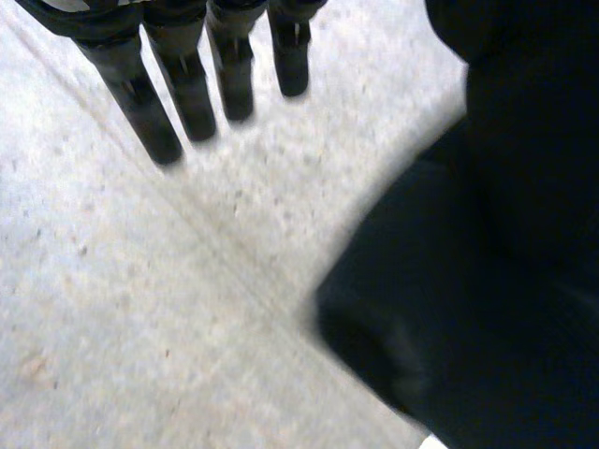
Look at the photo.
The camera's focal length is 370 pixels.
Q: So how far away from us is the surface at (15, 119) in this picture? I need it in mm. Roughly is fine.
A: About 509 mm
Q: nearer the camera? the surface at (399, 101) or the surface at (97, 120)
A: The surface at (97, 120)
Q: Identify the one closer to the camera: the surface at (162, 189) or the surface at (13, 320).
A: The surface at (13, 320)
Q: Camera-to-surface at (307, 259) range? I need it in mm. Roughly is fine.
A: About 538 mm
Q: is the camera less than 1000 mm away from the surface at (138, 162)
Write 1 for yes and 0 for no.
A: 1
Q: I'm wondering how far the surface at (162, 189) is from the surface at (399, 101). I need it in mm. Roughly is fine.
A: About 454 mm
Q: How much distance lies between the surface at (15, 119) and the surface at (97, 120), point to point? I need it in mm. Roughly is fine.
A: About 104 mm
